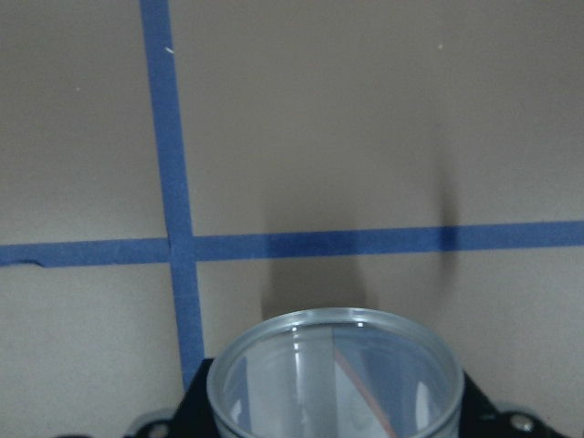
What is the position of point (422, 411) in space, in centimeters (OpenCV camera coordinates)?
(4.8, 7.0, 15.6)

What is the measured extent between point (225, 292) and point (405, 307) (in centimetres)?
7.4

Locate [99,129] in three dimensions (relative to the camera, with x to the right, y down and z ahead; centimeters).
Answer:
(-7.4, -3.5, 16.2)

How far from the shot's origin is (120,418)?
0.18 m

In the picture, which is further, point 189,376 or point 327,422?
point 189,376

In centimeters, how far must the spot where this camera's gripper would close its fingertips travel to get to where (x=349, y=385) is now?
1.2

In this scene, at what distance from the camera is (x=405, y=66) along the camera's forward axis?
0.16 meters

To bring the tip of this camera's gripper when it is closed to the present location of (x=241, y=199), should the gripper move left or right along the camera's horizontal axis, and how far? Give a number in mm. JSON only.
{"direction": "left", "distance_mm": 33}

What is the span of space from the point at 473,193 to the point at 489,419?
0.09 m

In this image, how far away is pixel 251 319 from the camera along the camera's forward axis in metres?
0.18

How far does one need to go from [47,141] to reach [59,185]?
0.057 feet

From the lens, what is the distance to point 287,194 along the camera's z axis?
0.17 metres

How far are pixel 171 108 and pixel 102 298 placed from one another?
83mm

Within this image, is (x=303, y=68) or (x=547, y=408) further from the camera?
(x=547, y=408)

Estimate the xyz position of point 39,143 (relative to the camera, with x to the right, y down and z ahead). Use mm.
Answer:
(-98, -30, 163)

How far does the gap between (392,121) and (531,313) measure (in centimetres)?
9.8

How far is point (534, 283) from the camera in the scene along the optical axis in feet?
0.56

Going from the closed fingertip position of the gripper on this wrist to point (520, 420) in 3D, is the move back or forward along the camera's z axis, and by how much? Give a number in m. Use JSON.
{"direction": "back", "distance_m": 0.055}

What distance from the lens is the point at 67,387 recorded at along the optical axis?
7.14 inches

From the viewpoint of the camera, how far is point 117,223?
169 mm

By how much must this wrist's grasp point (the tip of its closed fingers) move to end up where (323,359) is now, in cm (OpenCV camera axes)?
(0.0, -0.3, 0.5)

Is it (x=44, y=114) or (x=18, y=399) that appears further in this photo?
(x=18, y=399)

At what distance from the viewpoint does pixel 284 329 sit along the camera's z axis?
0.17 metres

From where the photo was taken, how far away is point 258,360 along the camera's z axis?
16.0cm

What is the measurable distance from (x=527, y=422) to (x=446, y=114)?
0.11 meters
